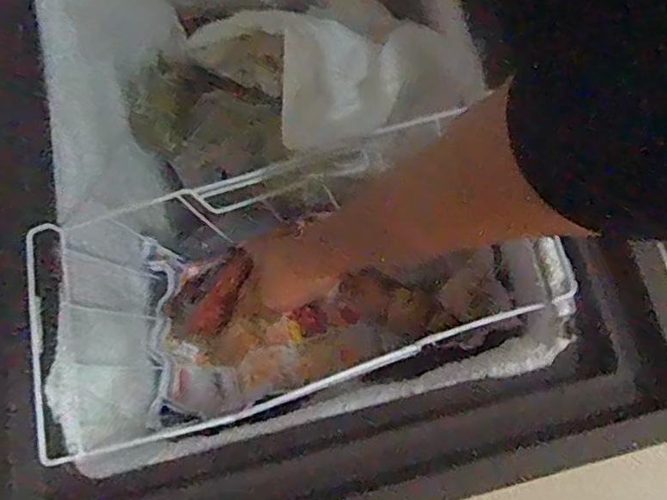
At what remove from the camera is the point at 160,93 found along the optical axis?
718 mm

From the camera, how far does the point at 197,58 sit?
2.358ft

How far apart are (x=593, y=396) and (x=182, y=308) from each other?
1.480ft

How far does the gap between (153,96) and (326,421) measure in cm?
45.4

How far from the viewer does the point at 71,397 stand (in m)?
0.491

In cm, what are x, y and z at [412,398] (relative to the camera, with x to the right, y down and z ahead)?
(6.0, 11.0, 44.0)

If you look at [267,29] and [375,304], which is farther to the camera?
[267,29]

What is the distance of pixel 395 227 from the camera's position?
583 millimetres

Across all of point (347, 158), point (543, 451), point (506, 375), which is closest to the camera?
point (543, 451)

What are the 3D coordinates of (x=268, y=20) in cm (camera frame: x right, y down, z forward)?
(-7.7, -27.9, 72.0)

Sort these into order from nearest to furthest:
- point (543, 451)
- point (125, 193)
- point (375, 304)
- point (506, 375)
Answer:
point (543, 451), point (506, 375), point (375, 304), point (125, 193)

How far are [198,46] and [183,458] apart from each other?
1.528 ft

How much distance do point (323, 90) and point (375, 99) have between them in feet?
0.168

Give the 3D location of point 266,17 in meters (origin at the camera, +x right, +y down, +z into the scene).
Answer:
(-0.078, -0.282, 0.718)

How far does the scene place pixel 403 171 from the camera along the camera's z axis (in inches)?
21.90

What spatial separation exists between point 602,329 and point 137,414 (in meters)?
0.413

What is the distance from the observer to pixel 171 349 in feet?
2.119

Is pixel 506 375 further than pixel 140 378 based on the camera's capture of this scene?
No

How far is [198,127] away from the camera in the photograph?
733mm

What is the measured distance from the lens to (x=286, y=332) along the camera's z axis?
0.650 meters

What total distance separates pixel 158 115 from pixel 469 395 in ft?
1.630

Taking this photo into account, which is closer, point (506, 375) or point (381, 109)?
point (506, 375)

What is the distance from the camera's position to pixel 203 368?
0.667m
